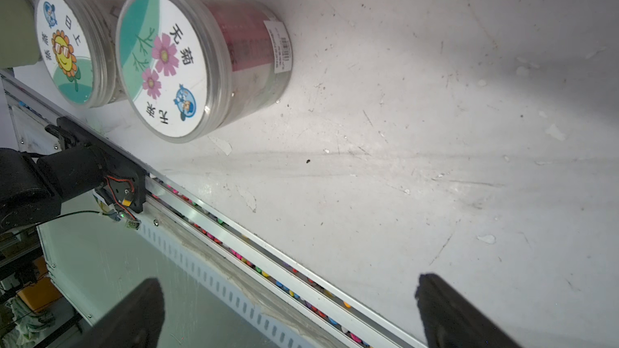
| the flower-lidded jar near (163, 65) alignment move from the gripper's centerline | 72 mm left, then 51 mm up. |
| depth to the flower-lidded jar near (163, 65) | 156 mm. |
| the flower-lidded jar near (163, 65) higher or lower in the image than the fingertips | Higher. |
